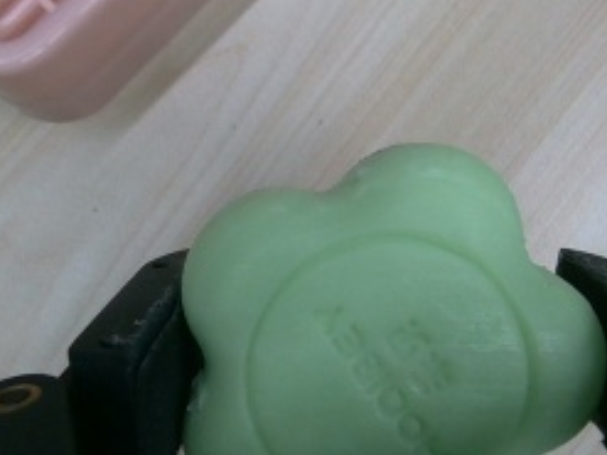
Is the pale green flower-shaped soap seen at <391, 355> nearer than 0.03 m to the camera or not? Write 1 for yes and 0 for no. 0
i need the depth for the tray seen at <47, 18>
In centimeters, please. 13.2
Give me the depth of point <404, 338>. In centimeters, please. 6.9
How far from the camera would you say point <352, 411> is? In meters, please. 0.069
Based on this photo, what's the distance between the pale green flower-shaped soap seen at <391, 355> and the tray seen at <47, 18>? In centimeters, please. 11.7
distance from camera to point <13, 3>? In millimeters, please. 152
